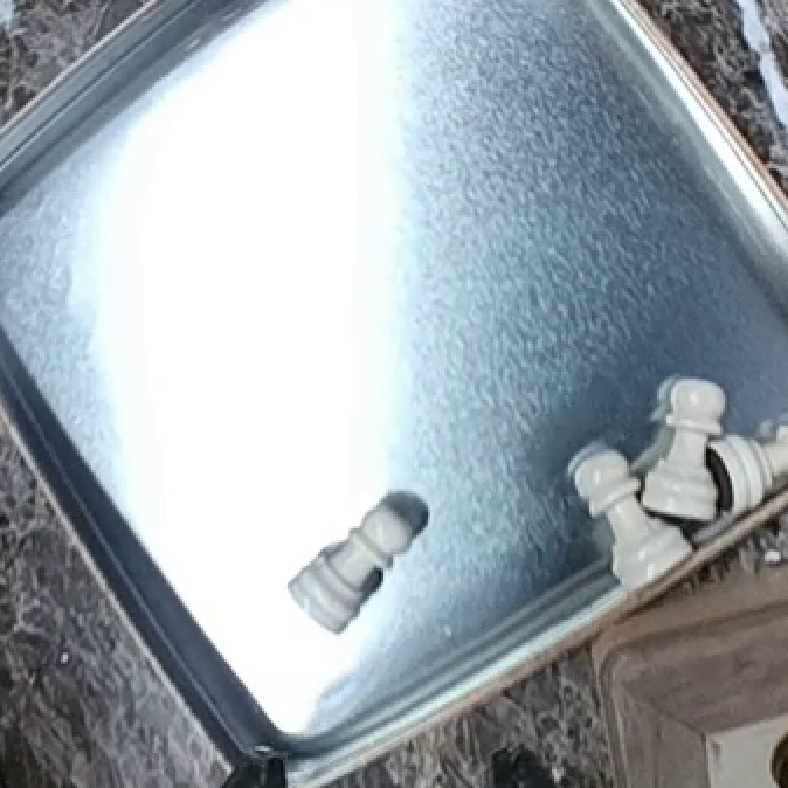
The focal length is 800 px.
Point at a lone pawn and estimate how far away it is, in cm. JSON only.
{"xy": [354, 564], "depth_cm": 16.2}
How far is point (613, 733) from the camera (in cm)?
14.4
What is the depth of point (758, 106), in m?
0.158
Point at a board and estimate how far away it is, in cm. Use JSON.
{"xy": [719, 714], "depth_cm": 13.8}
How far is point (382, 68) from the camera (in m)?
0.169
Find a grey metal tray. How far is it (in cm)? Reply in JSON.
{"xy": [125, 99], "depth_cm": 17.9}
